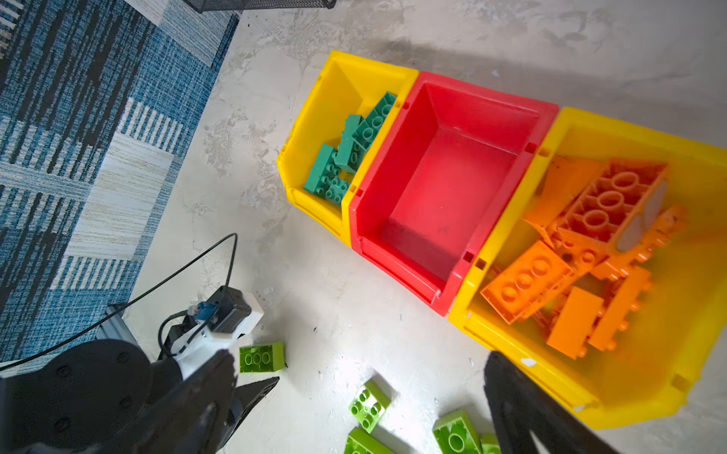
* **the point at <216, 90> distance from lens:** 22 in
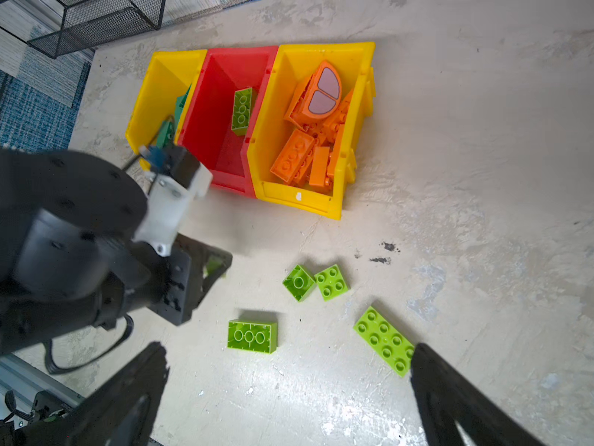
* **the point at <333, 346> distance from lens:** 12 in
